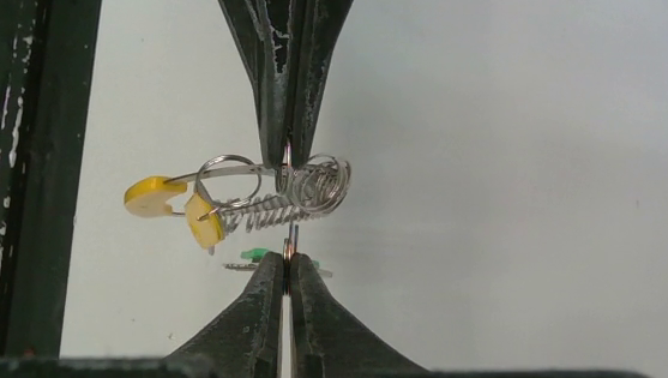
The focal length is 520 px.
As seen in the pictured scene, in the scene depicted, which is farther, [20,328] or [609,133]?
[609,133]

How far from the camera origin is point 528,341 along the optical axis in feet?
1.505

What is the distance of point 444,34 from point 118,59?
0.944 feet

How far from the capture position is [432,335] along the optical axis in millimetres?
421

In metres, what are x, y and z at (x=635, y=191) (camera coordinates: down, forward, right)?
(0.003, 0.546, 0.304)

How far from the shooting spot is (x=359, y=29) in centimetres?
44.9

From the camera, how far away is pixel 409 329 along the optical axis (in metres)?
0.414

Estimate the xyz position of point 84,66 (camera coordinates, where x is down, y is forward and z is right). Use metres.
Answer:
(-0.087, 0.354, -0.177)

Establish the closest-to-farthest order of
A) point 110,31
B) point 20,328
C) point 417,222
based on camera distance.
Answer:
point 20,328, point 110,31, point 417,222

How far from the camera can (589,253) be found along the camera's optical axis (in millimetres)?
506

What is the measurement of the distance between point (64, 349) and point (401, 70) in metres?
0.341

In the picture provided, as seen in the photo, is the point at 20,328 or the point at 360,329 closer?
the point at 360,329

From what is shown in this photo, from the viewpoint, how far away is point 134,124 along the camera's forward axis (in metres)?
0.357

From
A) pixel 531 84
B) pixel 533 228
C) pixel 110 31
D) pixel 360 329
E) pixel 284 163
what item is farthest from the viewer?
pixel 531 84

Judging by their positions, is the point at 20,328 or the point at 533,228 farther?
the point at 533,228

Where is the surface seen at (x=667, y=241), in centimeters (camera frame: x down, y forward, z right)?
(5.5, 55.1, 34.0)

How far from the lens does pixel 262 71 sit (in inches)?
6.08

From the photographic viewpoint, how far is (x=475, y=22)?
1.651ft

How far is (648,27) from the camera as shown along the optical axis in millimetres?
602

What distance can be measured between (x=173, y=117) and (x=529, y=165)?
0.326m

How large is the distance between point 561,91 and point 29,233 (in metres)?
0.489

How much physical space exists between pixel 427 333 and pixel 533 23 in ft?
1.068

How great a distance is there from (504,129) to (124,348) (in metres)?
0.375
